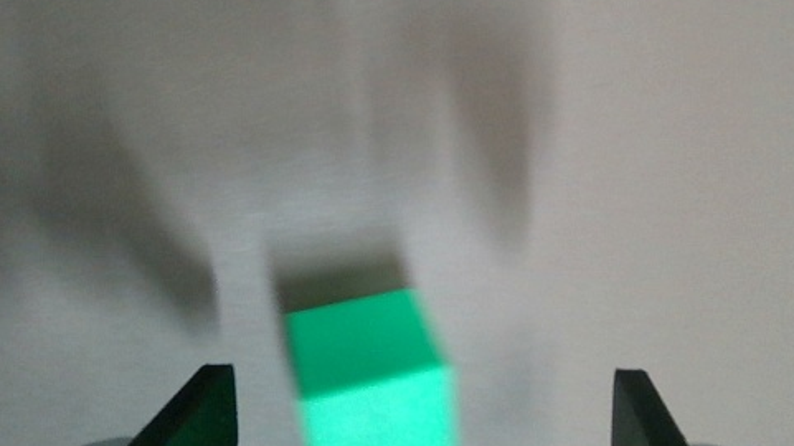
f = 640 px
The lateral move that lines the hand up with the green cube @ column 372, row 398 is 0.011 meters to the left.
